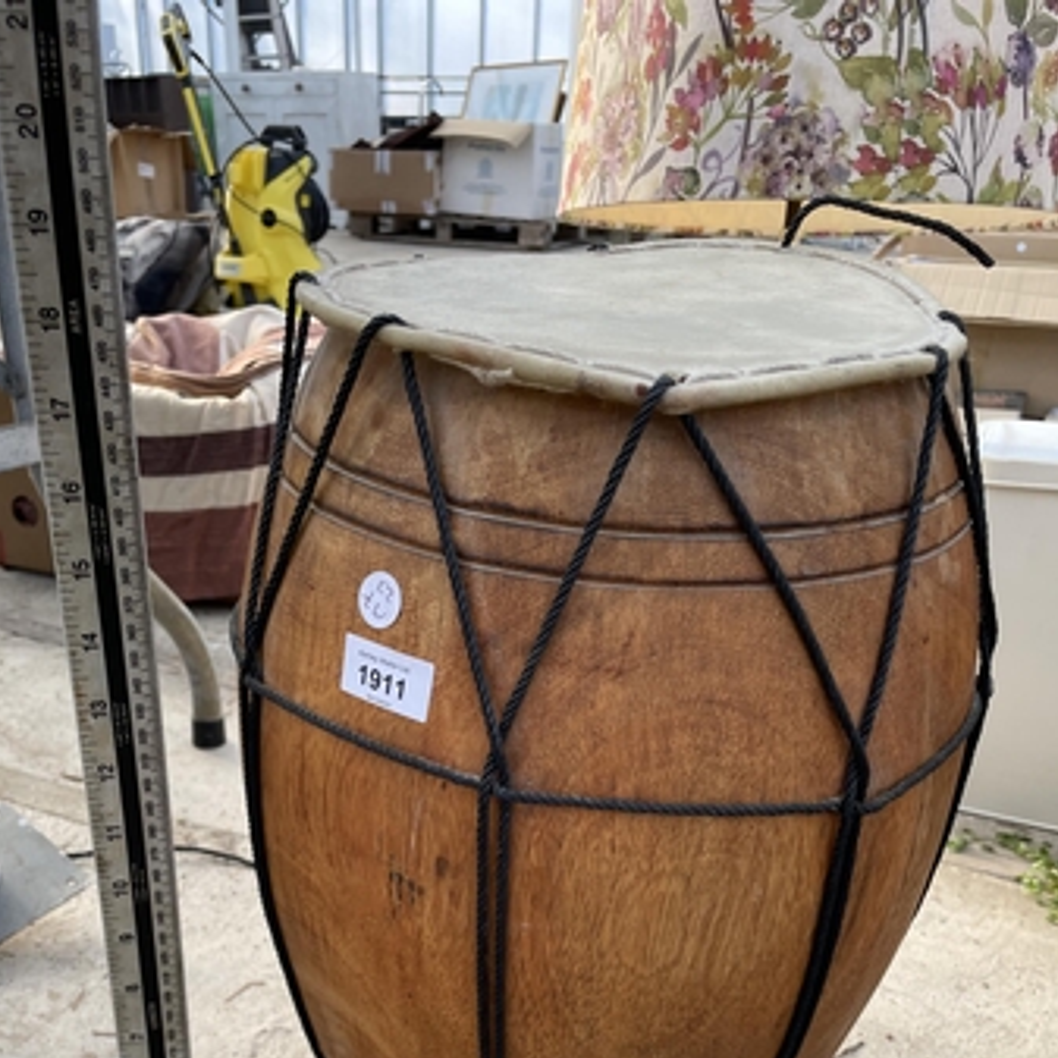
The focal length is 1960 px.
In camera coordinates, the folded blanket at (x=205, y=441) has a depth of 1.652 m.
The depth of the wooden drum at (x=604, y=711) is 0.749 m.
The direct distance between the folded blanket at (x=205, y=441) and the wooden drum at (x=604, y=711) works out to 0.981 m.
